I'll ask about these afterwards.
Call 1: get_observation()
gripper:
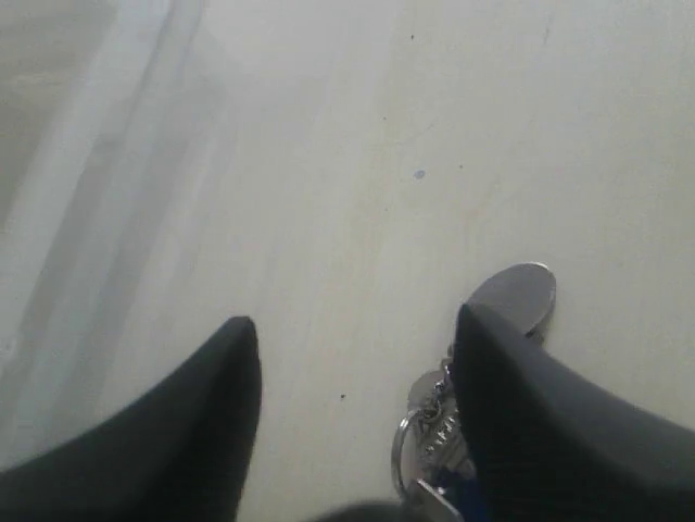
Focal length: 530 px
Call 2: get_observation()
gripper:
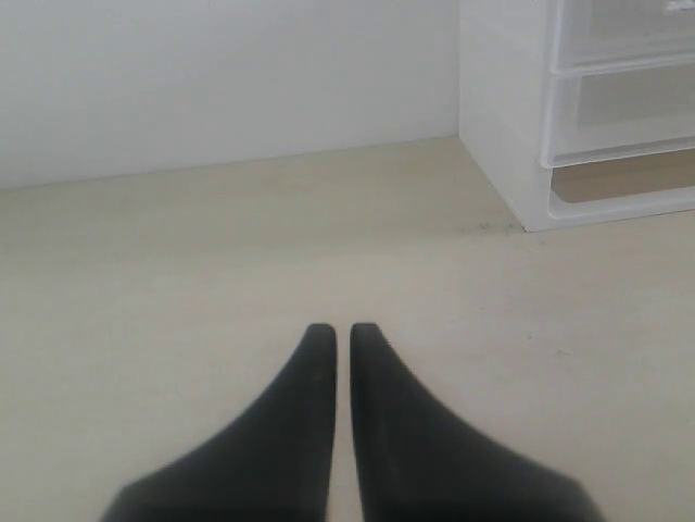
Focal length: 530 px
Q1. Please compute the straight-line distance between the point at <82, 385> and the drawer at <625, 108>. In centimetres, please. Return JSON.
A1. {"value_cm": 45.3}

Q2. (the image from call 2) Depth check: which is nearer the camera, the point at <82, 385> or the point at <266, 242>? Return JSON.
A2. {"value": "point at <82, 385>"}

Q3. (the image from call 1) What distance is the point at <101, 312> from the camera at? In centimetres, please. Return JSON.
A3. {"value_cm": 31.1}

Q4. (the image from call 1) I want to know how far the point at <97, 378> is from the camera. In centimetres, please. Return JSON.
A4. {"value_cm": 29.0}

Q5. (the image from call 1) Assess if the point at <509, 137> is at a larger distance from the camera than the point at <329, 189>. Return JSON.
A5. {"value": false}

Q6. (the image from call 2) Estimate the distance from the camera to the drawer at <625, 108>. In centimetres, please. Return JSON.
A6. {"value_cm": 42.7}

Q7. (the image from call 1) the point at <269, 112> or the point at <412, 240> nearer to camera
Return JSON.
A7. {"value": "point at <412, 240>"}

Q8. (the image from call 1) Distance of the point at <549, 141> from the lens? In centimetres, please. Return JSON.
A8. {"value_cm": 21.7}

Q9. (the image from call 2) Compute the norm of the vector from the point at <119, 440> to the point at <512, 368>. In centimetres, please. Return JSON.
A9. {"value_cm": 24.5}

